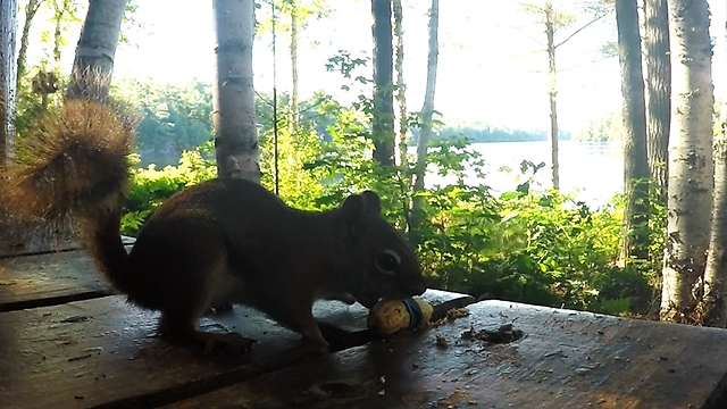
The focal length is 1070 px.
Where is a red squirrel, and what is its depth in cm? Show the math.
Location: (209, 236)
Edges: (15, 172), (424, 291)
Size in pixels = √((424 - 15)² + (291 - 172)²) = 426 px
Actual size ≈ 23.0 cm
Depth = focal length · actual size / size in pixels = 1070 · 23.0 / 426 = 57.8 cm
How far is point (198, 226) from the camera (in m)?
0.567
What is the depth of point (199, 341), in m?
0.556
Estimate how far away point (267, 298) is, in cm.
57.6
